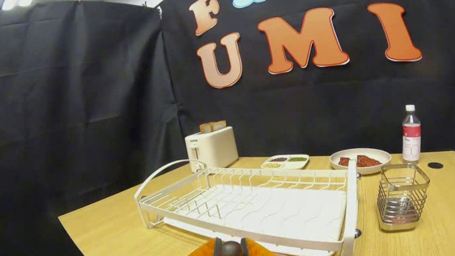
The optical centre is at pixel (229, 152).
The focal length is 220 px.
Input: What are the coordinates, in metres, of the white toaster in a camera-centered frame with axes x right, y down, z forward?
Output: (-0.065, -0.017, 0.706)
